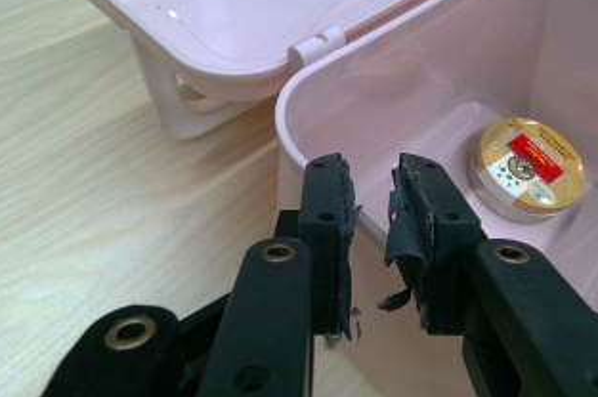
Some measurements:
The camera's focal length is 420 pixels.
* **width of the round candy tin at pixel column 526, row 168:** 67 mm
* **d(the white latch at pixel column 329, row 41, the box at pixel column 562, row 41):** 183 mm
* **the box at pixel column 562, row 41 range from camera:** 252 mm
